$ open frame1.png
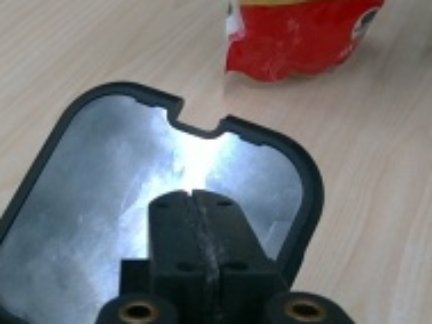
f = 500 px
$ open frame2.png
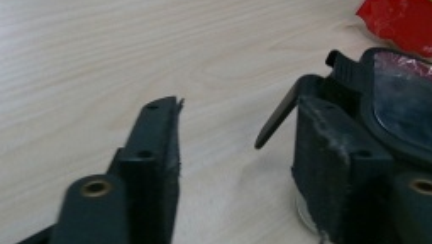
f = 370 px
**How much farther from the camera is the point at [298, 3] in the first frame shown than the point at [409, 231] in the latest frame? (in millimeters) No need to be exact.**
216

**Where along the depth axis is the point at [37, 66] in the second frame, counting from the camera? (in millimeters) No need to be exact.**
248

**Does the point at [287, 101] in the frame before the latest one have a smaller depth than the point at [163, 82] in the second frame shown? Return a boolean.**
False

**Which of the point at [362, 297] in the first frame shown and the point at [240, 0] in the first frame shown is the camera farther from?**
point at [240, 0] in the first frame shown

